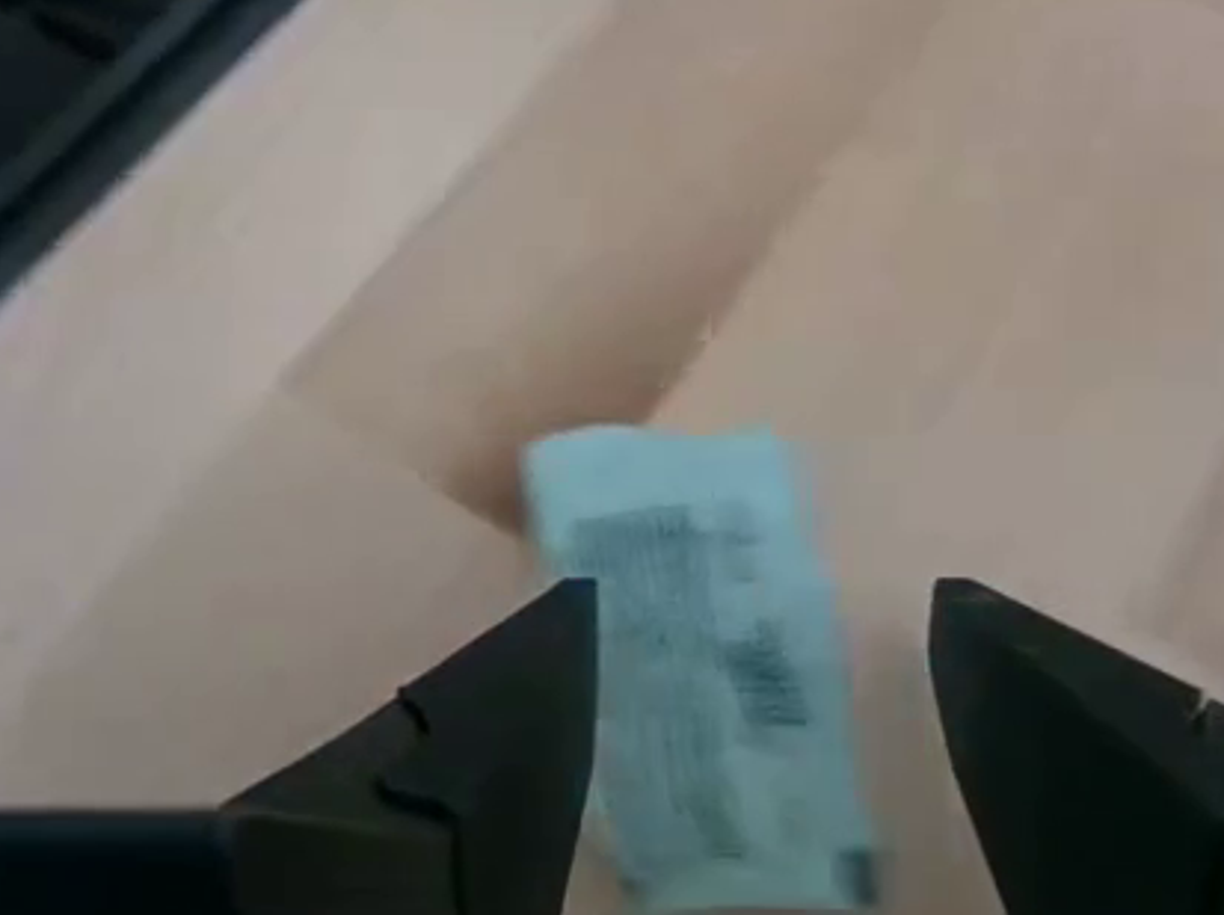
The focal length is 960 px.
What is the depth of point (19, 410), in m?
0.138
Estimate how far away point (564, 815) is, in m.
0.088
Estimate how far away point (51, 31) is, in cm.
16.5
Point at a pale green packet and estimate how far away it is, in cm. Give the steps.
Position in the image: (703, 661)
Endpoints: (656, 431), (757, 906)
Apparent size = √((757 − 656)² + (906 − 431)²) = 486 px
Real size ≈ 6.0 cm
Distance = focal length × real size / apparent size = 960 × 6.0 / 486 = 11.9 cm
